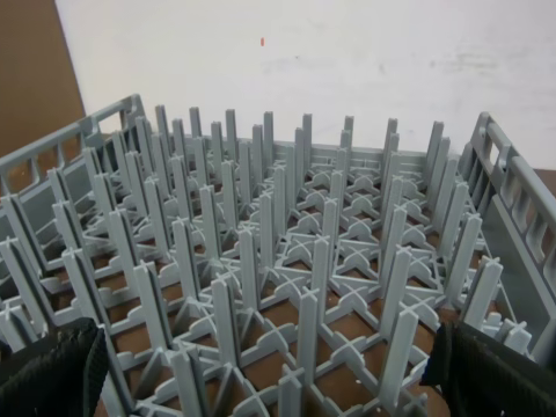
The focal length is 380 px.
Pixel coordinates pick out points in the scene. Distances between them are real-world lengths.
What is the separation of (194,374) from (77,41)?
640 millimetres

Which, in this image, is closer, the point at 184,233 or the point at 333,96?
the point at 184,233

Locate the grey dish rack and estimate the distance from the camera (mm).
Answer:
(294, 232), 398 mm

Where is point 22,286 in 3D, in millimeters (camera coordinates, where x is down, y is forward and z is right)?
(57, 267, -188)

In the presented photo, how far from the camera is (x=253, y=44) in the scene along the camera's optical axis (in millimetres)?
559

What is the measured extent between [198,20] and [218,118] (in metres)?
0.151

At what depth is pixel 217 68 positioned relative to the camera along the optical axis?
58.9 cm

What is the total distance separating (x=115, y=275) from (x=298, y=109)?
37.6 cm

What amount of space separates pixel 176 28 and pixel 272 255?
16.65 inches

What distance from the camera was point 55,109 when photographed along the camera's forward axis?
61.4cm

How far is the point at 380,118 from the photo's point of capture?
0.571 meters

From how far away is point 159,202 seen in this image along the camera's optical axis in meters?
0.343

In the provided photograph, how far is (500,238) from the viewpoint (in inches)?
13.58

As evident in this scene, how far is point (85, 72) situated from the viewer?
0.643 metres

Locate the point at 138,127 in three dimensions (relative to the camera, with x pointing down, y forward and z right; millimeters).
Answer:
(-118, 543, -205)

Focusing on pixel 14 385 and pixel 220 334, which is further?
pixel 220 334

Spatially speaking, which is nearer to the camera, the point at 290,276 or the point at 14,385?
the point at 14,385

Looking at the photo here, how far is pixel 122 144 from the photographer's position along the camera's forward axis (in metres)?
0.519
